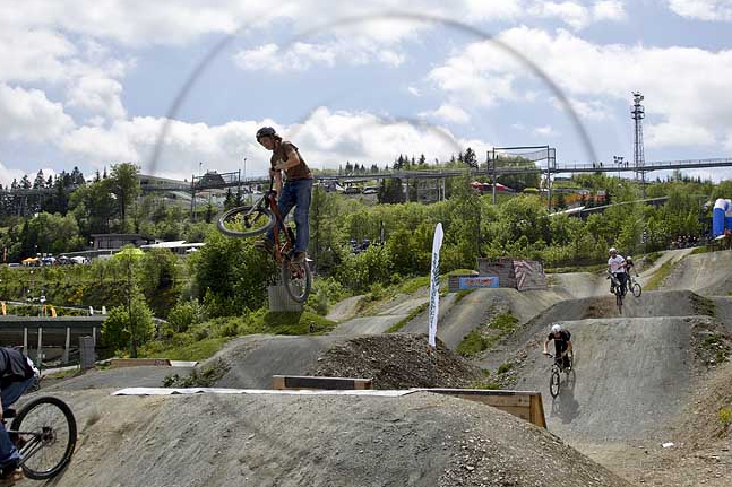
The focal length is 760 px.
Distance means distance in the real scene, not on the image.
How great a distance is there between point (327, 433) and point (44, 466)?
15.8 ft

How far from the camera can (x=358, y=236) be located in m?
77.6

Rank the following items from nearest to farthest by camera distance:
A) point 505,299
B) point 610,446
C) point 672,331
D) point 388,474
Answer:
1. point 388,474
2. point 610,446
3. point 672,331
4. point 505,299

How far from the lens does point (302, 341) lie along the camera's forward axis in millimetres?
25944

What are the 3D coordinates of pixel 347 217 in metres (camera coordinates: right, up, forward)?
(-1.73, 2.52, 73.18)

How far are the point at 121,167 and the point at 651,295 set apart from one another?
193 feet

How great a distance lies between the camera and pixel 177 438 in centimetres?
1175

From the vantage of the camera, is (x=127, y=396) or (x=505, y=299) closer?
(x=127, y=396)

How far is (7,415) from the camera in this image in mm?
10950

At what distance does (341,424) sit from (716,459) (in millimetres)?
7019

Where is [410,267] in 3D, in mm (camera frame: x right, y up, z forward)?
(4280, -2288, 73251)

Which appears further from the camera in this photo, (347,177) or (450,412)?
(347,177)

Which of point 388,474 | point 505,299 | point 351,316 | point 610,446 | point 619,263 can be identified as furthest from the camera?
point 351,316

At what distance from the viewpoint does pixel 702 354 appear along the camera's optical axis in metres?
22.1

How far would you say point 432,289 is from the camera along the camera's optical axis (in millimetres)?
29170

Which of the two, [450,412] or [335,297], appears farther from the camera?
[335,297]

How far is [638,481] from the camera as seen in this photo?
1277 cm

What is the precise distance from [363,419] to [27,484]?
5558 mm

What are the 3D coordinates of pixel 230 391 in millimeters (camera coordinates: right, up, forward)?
(-2419, -2643, 13717)

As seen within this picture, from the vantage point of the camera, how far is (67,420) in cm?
1241

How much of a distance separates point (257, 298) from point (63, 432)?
40.9 metres

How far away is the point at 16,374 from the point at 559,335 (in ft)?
51.7

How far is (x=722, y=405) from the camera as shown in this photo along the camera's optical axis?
57.7 ft
